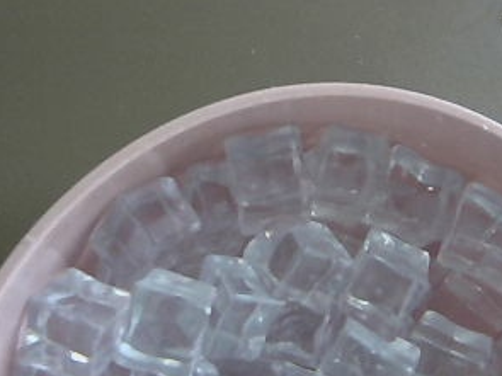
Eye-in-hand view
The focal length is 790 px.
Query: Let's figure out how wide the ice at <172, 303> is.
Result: 2.2 cm.
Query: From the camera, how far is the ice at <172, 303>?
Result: 22.7 cm.
